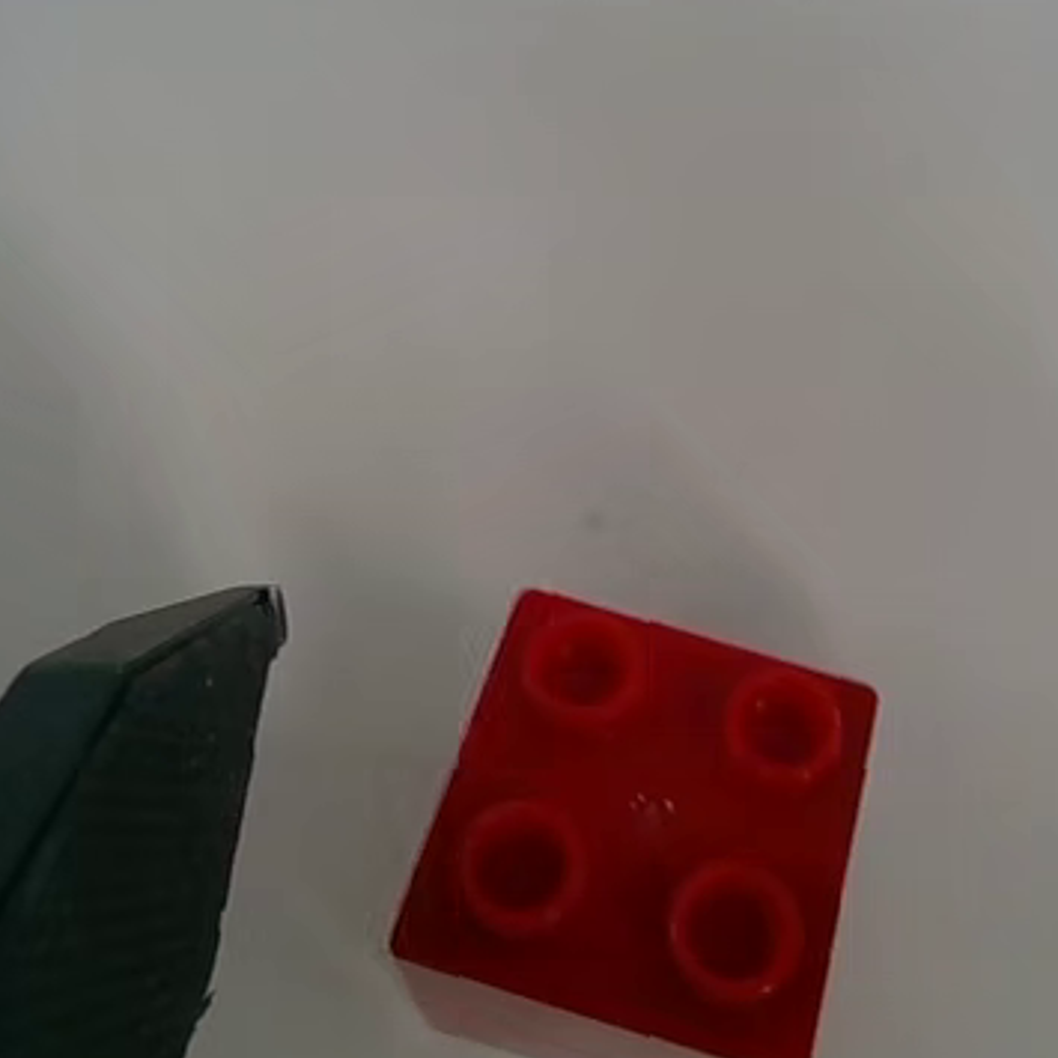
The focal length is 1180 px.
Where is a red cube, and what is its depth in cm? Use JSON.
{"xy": [642, 841], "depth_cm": 9.7}
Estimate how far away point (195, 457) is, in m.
0.153
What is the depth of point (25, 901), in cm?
6.0
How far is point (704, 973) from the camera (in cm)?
9.1
